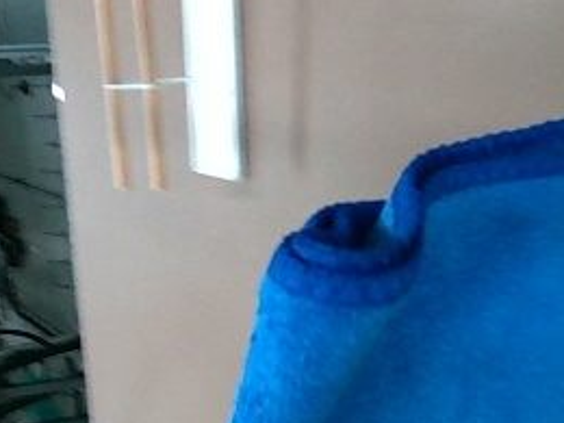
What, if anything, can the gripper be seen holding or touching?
Nothing visible; no gripper fingers in view
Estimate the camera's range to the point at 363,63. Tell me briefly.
Estimated at 82.9 cm.
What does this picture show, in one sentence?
A blue cloth with a curled, darker blue edge is in front of a beige surface, with two thin tan sticks and a white strip near the top.
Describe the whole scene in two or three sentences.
A bright blue, towel-like cloth with a darker blue border fills the lower right, its corner curled into a roll. Behind it is a plain beige surface, with two thin tan sticks and a white strip at the upper left, crossed by a thin pale line. Along the left edge is a darker, cluttered area with what look like black cables.
